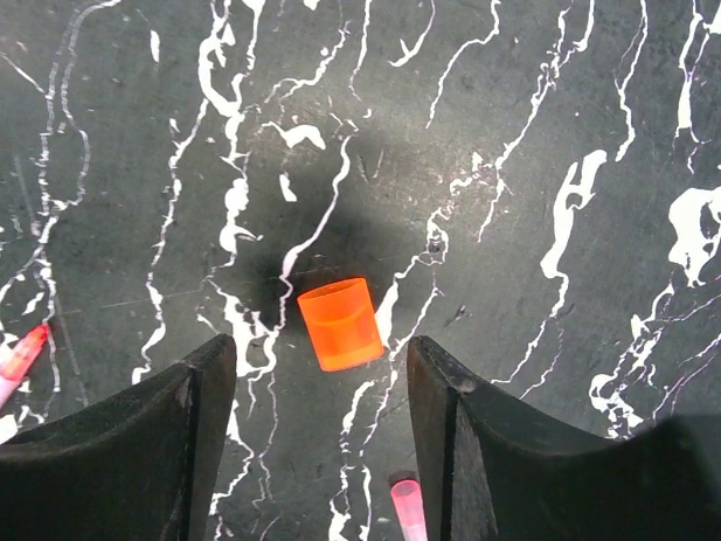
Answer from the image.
**Which way could the orange cap located at (335, 304) slide in the image and risk hitting the pink pen located at (2, 382), left or right?
1. right 2. left**
2

**Suppose the picture is mirrored left-to-right. Is the pink pen located at (2, 382) then to the left or right of the orange cap located at (335, 304)?
1. left 2. right**
2

